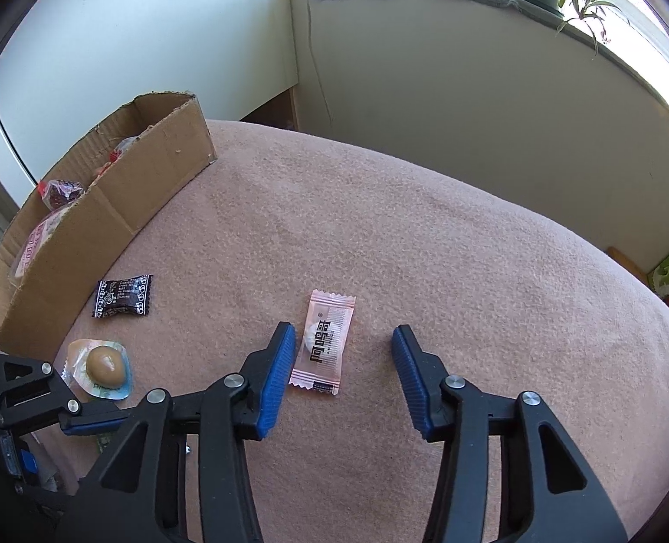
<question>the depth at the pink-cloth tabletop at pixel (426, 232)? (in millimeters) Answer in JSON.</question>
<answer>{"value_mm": 154}</answer>
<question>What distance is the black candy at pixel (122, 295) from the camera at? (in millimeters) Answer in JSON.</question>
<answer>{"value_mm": 131}</answer>
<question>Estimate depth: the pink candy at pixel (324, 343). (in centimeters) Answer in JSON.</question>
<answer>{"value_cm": 12.0}</answer>
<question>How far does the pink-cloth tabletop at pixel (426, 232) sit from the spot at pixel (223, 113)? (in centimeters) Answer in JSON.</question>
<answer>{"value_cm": 49.7}</answer>
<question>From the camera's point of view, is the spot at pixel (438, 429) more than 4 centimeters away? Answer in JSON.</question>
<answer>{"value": true}</answer>
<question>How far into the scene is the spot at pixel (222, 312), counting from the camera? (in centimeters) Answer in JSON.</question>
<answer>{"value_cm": 13.3}</answer>
